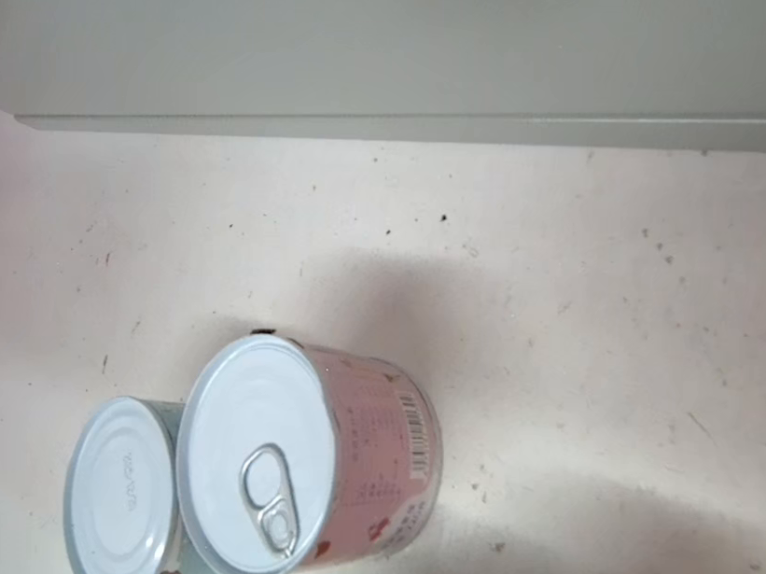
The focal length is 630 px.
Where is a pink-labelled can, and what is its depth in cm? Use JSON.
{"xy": [312, 427], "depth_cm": 19.4}
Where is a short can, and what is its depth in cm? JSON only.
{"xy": [131, 553], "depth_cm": 23.9}
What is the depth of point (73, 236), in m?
0.430
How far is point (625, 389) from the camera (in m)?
0.198
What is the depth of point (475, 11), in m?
0.156
